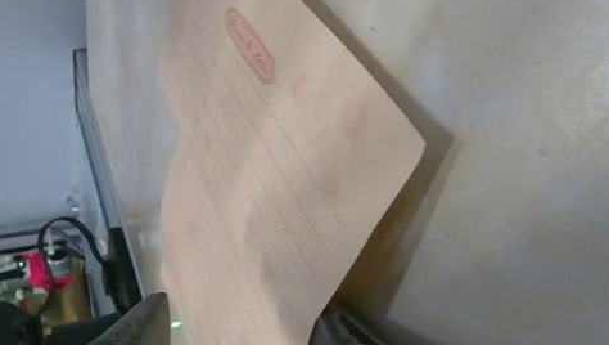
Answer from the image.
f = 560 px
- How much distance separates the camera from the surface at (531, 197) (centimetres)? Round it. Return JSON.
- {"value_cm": 8}
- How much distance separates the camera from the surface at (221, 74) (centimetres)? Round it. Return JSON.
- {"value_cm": 19}
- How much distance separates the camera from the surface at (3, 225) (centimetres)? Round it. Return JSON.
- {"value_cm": 70}
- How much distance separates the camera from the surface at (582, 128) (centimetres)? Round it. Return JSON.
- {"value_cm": 8}
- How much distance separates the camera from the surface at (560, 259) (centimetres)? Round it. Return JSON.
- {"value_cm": 8}
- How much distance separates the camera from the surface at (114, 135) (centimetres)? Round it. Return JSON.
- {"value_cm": 42}
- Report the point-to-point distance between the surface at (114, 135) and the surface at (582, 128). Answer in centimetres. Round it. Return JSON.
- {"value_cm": 39}
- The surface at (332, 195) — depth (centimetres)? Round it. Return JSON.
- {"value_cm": 13}
